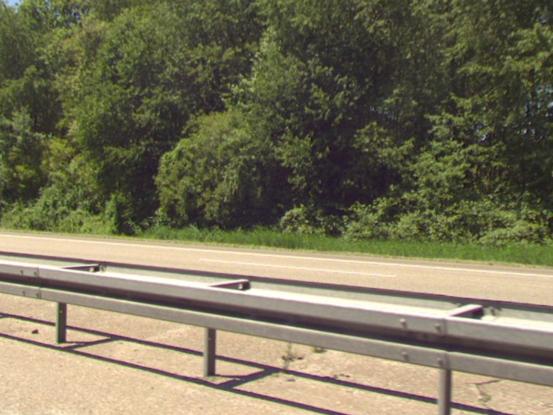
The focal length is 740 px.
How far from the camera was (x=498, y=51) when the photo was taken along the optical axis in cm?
2855

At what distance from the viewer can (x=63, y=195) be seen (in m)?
46.2

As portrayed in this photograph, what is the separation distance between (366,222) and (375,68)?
655cm

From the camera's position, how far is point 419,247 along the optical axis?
26294mm

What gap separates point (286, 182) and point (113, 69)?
449 inches

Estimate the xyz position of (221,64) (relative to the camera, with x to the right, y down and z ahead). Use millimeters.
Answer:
(-2904, -7248, 38383)

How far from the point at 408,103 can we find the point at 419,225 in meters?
4.93

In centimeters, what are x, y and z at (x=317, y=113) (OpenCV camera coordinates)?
(169, -386, 3128)

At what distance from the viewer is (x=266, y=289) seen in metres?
12.9

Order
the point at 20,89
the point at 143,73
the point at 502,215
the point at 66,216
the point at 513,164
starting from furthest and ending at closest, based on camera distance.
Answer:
the point at 20,89 → the point at 66,216 → the point at 143,73 → the point at 513,164 → the point at 502,215

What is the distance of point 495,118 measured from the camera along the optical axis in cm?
2762

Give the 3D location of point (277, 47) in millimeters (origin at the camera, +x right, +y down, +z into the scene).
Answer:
(36, -6967, 33218)

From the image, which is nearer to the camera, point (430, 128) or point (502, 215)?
point (502, 215)

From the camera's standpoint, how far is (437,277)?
1694cm

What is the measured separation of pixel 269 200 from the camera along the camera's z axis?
33.2 meters

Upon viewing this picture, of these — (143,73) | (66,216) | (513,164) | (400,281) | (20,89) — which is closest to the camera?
(400,281)

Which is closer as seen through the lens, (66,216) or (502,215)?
(502,215)

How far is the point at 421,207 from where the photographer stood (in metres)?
29.5

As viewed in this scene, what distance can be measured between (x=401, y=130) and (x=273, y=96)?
240 inches

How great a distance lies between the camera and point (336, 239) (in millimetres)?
29523

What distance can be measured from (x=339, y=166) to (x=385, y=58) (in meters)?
7.51

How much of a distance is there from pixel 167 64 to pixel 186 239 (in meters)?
9.40

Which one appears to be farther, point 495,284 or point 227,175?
point 227,175
